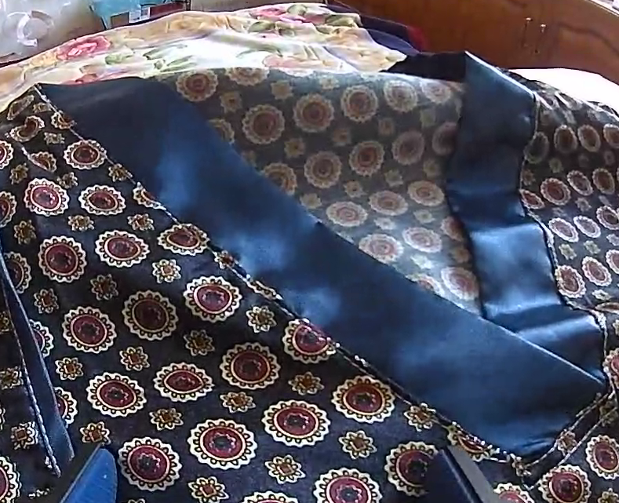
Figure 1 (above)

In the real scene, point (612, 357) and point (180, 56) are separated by 96.5 cm, point to point.
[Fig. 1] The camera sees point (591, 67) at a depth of 106.3 cm.
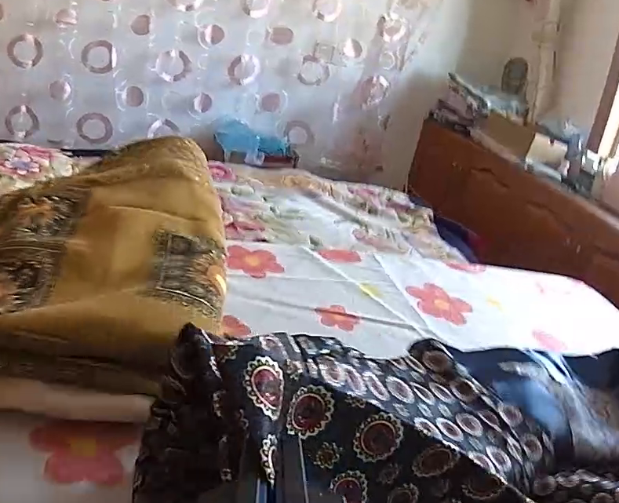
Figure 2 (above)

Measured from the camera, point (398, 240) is 126.2 cm away.
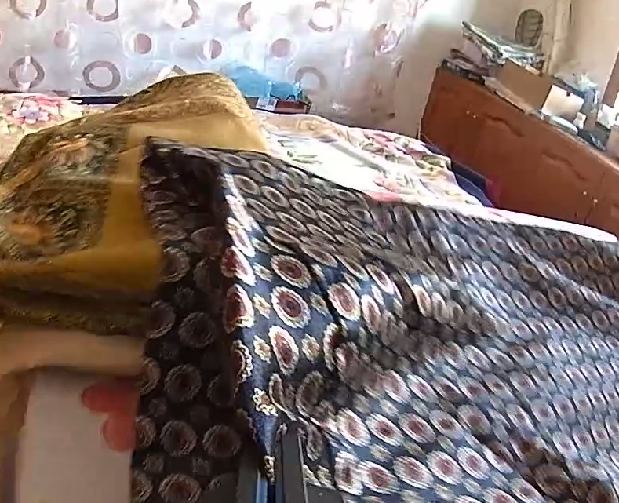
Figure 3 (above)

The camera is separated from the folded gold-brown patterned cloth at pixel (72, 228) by 22.3 cm.
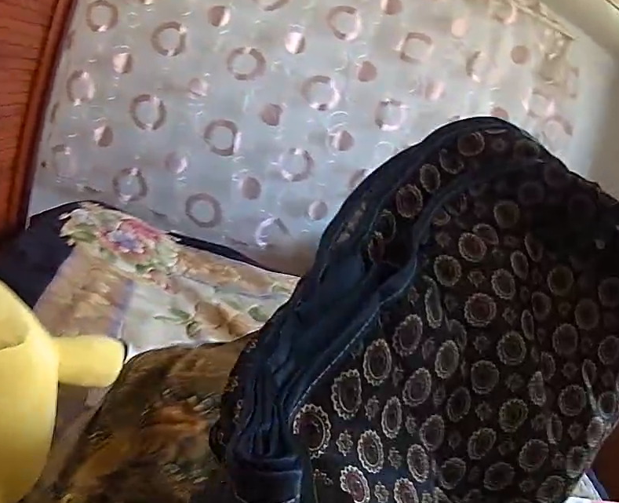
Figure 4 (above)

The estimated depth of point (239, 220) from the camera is 189.8 cm.
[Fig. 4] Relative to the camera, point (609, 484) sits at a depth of 126.9 cm.
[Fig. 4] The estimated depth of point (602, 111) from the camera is 190.3 cm.
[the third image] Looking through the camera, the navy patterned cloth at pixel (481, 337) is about 22.8 cm away.
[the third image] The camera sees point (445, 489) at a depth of 15.8 cm.
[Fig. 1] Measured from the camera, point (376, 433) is 11.1 cm away.
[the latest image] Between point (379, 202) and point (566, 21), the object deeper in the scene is point (566, 21).
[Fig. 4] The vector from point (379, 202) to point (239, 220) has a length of 178.3 cm.
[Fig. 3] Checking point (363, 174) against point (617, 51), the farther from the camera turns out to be point (617, 51).
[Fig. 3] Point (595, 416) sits 20.5 cm from the camera.
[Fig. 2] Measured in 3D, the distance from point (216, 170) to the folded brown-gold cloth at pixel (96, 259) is 113.2 cm.
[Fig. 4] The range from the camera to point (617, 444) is 131.9 cm.
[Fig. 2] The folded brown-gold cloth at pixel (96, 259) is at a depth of 26.4 cm.
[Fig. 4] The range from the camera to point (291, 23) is 169.9 cm.
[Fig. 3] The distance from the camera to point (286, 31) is 188.1 cm.
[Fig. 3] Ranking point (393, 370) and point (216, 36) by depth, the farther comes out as point (216, 36).
